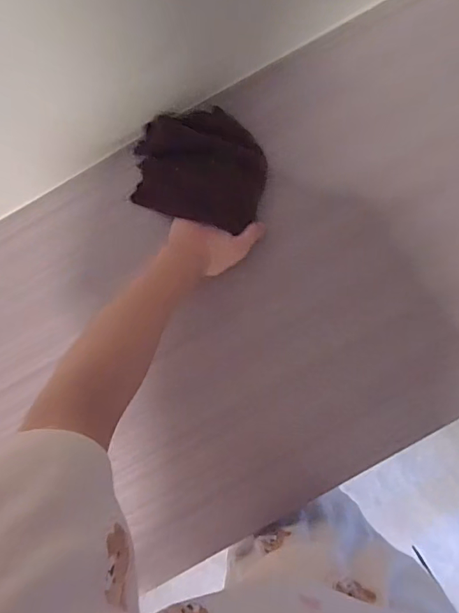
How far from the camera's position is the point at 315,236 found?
20.24 inches

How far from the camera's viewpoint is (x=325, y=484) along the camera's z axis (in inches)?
18.66

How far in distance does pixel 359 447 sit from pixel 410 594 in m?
0.14

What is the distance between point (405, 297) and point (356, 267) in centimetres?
6.4

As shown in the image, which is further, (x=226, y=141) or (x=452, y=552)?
(x=452, y=552)

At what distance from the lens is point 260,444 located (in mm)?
491

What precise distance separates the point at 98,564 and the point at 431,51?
620 millimetres

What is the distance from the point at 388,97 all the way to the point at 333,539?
495 mm

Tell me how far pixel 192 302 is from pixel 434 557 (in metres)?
1.09

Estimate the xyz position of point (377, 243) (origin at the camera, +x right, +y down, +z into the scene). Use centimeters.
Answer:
(17.1, -7.2, 51.5)

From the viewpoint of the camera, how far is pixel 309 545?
0.42 metres

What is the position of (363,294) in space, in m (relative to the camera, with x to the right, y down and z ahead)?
(0.151, -0.014, 0.503)

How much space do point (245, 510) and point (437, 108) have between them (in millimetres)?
511

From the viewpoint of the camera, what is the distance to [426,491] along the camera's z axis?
1.16 m

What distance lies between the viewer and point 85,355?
32.3 cm

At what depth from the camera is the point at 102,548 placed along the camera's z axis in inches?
8.49

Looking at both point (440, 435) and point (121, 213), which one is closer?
point (121, 213)

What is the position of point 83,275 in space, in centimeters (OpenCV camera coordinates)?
(-17.0, -3.6, 51.5)

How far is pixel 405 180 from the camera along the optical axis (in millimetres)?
521

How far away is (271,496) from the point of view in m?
0.48

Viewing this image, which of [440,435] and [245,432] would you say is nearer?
[245,432]
